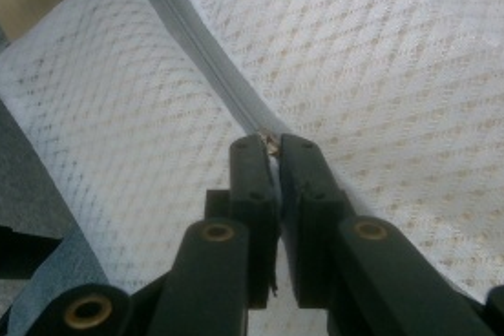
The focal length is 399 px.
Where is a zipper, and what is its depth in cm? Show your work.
Position in the image: (196, 39)
Opposite edges: (187, 53), (212, 34)
Apparent size = √((212 - 187)² + (53 - 34)²) = 31 px
Real size ≈ 1.3 cm
Depth = focal length × real size / apparent size = 399 × 1.3 / 31 = 16.7 cm
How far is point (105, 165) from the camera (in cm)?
16.5
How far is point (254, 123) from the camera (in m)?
0.146
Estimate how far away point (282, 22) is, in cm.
15.0
